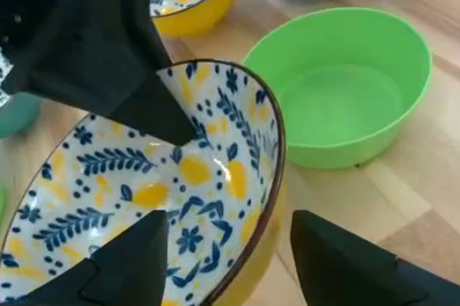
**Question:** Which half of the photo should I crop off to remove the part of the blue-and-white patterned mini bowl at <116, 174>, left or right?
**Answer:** Left.

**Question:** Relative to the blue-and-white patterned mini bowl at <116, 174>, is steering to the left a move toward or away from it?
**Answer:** Toward.

